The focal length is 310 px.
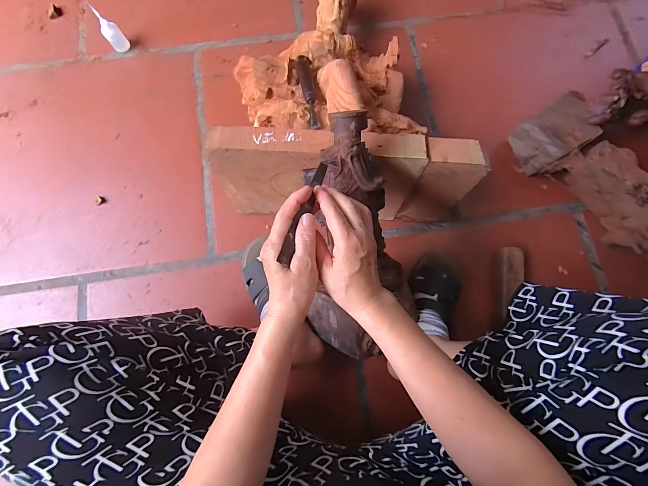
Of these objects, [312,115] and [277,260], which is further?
[312,115]

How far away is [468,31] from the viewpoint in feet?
2.507

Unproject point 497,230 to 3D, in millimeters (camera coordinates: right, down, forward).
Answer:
(363, -27, 656)

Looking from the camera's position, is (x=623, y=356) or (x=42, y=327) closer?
(x=623, y=356)

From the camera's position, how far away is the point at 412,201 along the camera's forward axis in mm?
579

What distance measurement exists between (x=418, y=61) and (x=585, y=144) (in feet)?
1.312

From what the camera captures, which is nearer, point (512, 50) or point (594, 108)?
point (594, 108)

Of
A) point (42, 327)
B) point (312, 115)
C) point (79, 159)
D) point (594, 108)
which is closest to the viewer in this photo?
point (42, 327)

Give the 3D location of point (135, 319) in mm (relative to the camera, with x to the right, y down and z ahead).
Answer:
(-282, 114, 470)

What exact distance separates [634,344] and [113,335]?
54.7 cm

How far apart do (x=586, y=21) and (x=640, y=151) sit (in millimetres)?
348

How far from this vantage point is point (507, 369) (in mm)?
379

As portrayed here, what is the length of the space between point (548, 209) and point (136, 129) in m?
0.919

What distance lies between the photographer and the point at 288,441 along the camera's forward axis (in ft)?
1.277

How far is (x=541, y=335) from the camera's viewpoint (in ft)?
1.194

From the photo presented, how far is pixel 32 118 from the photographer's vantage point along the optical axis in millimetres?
704

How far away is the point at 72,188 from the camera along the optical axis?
0.667 meters

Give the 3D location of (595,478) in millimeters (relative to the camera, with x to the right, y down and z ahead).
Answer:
(237, 205, 274)

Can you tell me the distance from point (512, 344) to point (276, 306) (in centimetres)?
29.6

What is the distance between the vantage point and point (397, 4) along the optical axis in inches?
30.96

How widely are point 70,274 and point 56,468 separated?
1.448ft

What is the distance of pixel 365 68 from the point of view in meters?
0.652

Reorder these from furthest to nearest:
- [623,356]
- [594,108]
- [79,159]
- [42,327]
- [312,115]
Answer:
1. [79,159]
2. [594,108]
3. [312,115]
4. [42,327]
5. [623,356]
